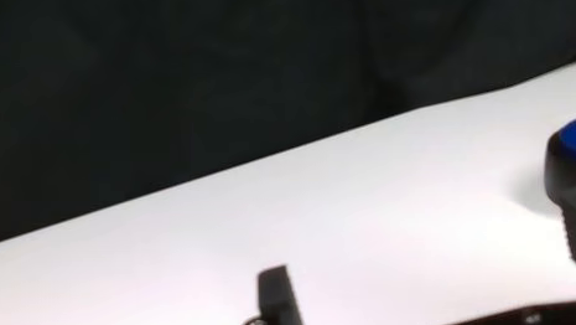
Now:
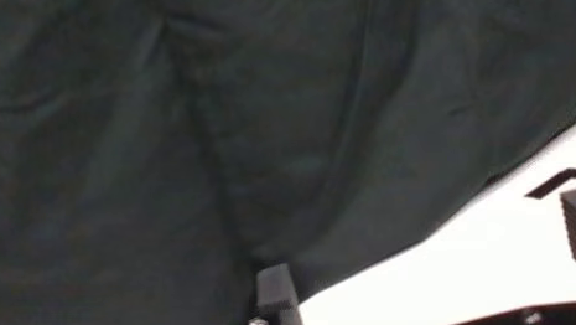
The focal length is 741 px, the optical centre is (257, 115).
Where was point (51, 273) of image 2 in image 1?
[240, 51]
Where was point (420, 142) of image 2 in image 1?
[522, 13]
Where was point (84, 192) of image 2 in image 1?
[267, 4]
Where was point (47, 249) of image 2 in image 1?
[240, 35]
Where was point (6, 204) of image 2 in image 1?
[220, 1]
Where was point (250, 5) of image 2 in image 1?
out of view
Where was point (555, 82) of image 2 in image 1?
out of view
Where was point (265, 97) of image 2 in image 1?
out of view
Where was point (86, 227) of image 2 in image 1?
[265, 27]
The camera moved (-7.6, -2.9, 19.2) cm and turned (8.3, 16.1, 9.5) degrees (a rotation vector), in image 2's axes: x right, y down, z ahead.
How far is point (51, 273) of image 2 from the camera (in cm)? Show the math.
Match in image 1: (240, 51)
Lens distortion: small
Corrected for the turn = (240, 51) rotated by (-8.3, -16.1, -9.5) degrees = (24, 180)
Shift in y = 180 - 273 = -93 px
Pixels from centre = 180 - 115 = 65 px
Depth = (focal length * move down - pixels from centre * move ahead) / shift = (741 * (-2.9) - 65 * 19.2) / (-93) = (-2148.9 - 1248) / (-93) = -3396.9 / (-93) = 36.5 cm
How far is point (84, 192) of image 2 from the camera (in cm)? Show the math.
Match in image 1: (267, 4)
Lens distortion: small
Corrected for the turn = (267, 4) rotated by (-8.3, -16.1, -9.5) degrees = (45, 128)
Shift in y = 128 - 192 = -64 px
Pixels from centre = 128 - 115 = 13 px
Depth = (focal length * move down - pixels from centre * move ahead) / shift = (741 * (-2.9) - 13 * 19.2) / (-64) = (-2148.9 - 249.6) / (-64) = -2398.5 / (-64) = 37.5 cm
